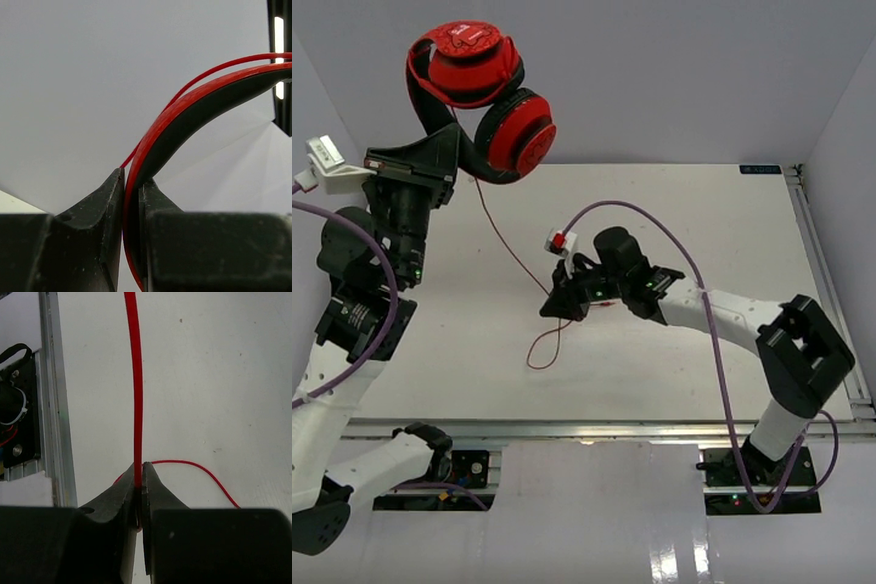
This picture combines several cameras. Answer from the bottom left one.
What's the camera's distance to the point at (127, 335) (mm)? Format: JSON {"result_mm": 377}
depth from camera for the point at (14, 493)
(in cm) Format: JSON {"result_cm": 38.0}
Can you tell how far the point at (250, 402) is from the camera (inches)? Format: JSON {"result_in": 10.9}
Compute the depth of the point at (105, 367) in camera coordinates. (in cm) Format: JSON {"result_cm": 37.8}
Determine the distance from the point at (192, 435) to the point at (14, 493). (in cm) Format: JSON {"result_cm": 29.3}
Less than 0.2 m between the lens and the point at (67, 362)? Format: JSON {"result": false}
